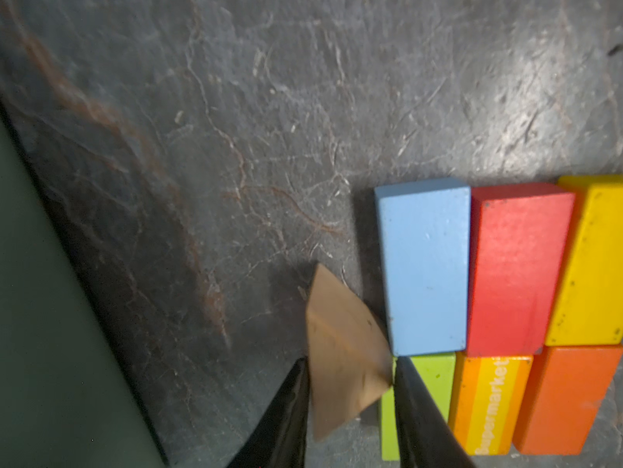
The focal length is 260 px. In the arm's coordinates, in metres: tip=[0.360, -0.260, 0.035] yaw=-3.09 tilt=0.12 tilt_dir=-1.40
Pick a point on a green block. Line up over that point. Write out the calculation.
Green block: at (435, 376)
Spot straight below the gripper: (351, 374)
Offset right in the image ≈ 0.034 m
Offset up in the image ≈ -0.010 m
Image right, in the arm's axes = (cos(yaw), sin(yaw)) = (cos(-3.09), sin(-3.09)) = (-0.999, -0.052)
Image up, in the arm's axes = (-sin(yaw), cos(yaw)) = (0.052, -0.999)
Move = offset right × image right + offset up × image up = 0.034 × (-0.999, -0.052) + (-0.010) × (0.052, -0.999) = (-0.034, 0.008) m
Target = tip + move = (0.360, -0.260) + (-0.034, 0.008) = (0.326, -0.252) m
Length of the move = √((-0.034)² + 0.008²) = 0.035 m
Lined up to begin with (within 0.02 m)? 0.035 ≥ 0.02, so no
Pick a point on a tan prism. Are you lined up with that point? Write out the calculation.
Tan prism: at (338, 324)
Spot straight below the gripper: (351, 374)
Offset right in the image ≈ -0.005 m
Offset up in the image ≈ 0.018 m
Image right, in the arm's axes = (cos(yaw), sin(yaw)) = (cos(-3.09), sin(-3.09)) = (-0.999, -0.052)
Image up, in the arm's axes = (-sin(yaw), cos(yaw)) = (0.052, -0.999)
Move = offset right × image right + offset up × image up = -0.005 × (-0.999, -0.052) + 0.018 × (0.052, -0.999) = (0.006, -0.018) m
Target = tip + move = (0.360, -0.260) + (0.006, -0.018) = (0.366, -0.278) m
Length of the move = √(0.006² + (-0.018)²) = 0.019 m
Lined up (within 0.02 m)? 0.019 < 0.02, so yes
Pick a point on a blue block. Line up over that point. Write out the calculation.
Blue block: at (423, 262)
Spot straight below the gripper: (351, 374)
Offset right in the image ≈ 0.024 m
Offset up in the image ≈ 0.039 m
Image right, in the arm's axes = (cos(yaw), sin(yaw)) = (cos(-3.09), sin(-3.09)) = (-0.999, -0.052)
Image up, in the arm's axes = (-sin(yaw), cos(yaw)) = (0.052, -0.999)
Move = offset right × image right + offset up × image up = 0.024 × (-0.999, -0.052) + 0.039 × (0.052, -0.999) = (-0.022, -0.040) m
Target = tip + move = (0.360, -0.260) + (-0.022, -0.040) = (0.338, -0.300) m
Length of the move = √((-0.022)² + (-0.040)²) = 0.046 m
Lined up to begin with (within 0.02 m)? 0.046 ≥ 0.02, so no
